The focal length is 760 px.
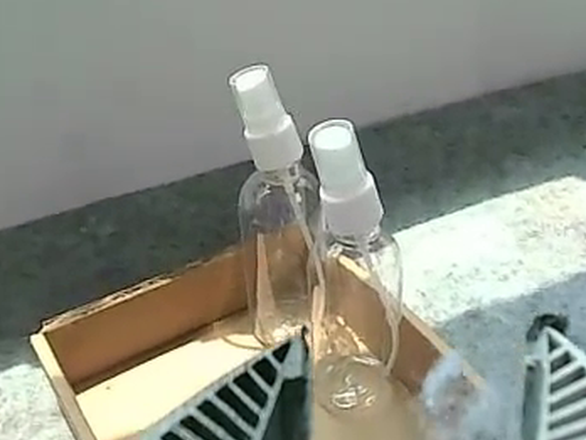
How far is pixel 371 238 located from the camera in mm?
299

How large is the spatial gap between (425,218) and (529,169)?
0.09 meters

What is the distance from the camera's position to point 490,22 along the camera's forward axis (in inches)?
22.13

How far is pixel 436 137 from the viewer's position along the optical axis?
550 mm

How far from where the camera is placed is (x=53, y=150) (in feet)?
1.53

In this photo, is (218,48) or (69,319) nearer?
(69,319)

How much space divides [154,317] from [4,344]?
0.272ft

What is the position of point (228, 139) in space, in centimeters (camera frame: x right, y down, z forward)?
(-4.3, -5.4, 51.5)

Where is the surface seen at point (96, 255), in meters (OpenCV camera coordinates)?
(-0.116, 0.021, 0.456)

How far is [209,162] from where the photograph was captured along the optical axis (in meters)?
0.52

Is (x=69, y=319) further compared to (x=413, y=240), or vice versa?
(x=413, y=240)

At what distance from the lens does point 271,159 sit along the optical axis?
1.081ft

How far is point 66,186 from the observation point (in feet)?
1.58

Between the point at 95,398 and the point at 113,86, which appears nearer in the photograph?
the point at 95,398

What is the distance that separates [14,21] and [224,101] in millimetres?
136

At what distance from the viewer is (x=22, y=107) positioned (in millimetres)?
443

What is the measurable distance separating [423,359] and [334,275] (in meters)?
0.07
